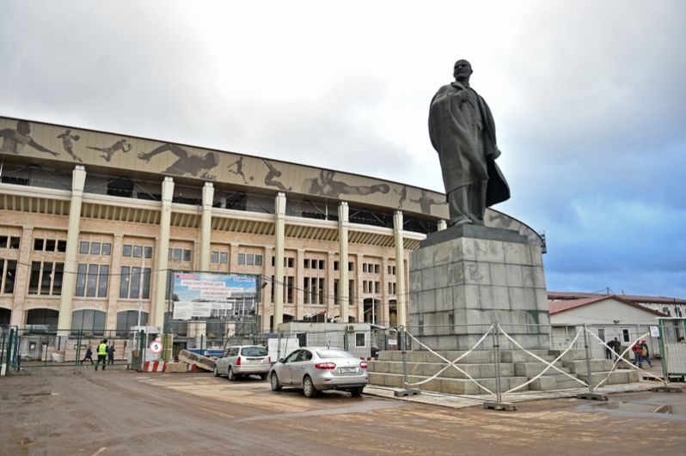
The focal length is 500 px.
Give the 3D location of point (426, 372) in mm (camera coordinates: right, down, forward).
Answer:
(2216, 3818, 13203)

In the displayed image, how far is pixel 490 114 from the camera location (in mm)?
15492

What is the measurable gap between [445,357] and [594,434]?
236 inches

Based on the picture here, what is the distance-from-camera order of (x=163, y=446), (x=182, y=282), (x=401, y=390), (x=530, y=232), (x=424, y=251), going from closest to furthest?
(x=163, y=446), (x=401, y=390), (x=424, y=251), (x=182, y=282), (x=530, y=232)

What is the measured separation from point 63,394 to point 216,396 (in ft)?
15.4

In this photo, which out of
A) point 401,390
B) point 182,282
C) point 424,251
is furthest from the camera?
point 182,282

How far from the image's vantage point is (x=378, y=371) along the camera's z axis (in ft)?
50.0

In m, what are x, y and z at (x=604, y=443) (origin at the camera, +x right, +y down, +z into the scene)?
(3.38, 2.79, 6.45)

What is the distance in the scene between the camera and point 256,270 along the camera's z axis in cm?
5238

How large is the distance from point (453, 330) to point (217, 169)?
129ft

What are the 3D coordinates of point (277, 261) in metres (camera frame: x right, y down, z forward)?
(-6.59, 3.36, 50.06)

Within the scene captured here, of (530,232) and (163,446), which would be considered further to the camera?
(530,232)

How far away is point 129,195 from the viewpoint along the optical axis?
4878 cm

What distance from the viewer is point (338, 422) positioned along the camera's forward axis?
29.2ft

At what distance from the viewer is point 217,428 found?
27.0 feet

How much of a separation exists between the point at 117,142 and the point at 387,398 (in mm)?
41164

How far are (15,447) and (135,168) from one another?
140 ft

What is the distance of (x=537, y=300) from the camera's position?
14.3 metres

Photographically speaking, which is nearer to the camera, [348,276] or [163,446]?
[163,446]

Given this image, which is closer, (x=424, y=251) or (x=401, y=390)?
(x=401, y=390)

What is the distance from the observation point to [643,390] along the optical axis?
12.5 meters

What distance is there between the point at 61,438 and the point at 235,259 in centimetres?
4405

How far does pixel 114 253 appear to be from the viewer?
4647cm
